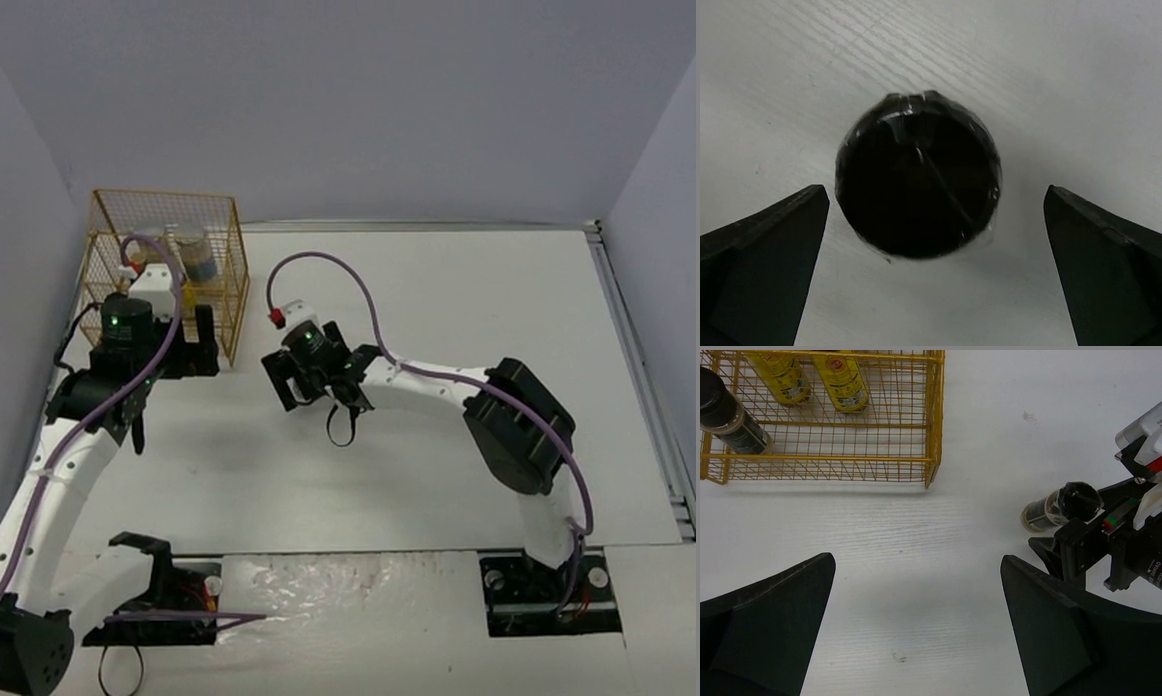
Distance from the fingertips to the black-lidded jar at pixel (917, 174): 6.2 centimeters.
